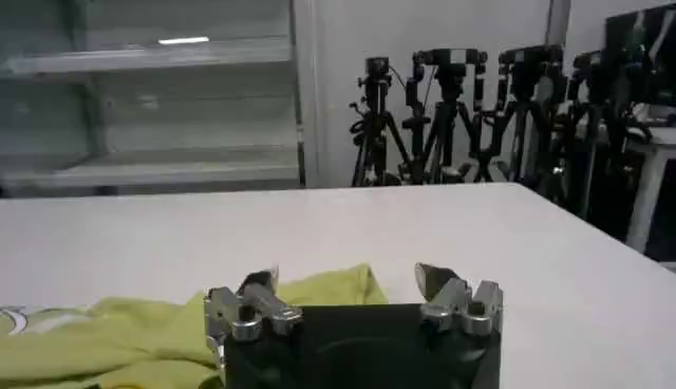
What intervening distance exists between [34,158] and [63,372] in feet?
4.207

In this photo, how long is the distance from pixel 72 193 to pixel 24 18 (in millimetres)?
609

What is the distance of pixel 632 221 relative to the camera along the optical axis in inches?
48.56

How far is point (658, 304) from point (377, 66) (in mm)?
934

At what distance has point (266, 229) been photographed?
51.1cm

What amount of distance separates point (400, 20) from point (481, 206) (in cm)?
125.5

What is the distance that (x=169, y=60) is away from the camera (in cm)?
104.3

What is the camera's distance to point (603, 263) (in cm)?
38.3

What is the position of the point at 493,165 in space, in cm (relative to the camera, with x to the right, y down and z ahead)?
(64.0, -15.1, 147.4)

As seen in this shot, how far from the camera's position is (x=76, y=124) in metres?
1.377

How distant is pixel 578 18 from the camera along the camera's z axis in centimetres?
153.0

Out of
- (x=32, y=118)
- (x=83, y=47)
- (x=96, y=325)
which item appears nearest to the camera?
(x=96, y=325)

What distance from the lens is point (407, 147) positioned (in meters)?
1.442

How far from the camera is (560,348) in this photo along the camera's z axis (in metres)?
0.269

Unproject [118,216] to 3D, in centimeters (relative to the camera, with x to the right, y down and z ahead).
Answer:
(-38.2, 2.5, 59.3)

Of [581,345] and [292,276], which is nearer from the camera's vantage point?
[581,345]

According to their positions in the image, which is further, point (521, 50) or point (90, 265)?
point (521, 50)

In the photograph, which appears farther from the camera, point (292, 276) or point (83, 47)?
point (83, 47)

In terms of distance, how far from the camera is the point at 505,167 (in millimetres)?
1409

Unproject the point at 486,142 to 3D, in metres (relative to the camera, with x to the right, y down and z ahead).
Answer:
(0.620, -0.254, 1.501)

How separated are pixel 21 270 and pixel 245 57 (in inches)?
32.36

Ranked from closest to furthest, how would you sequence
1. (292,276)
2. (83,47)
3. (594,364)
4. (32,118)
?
1. (594,364)
2. (292,276)
3. (32,118)
4. (83,47)

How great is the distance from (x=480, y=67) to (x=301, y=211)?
3.379 ft
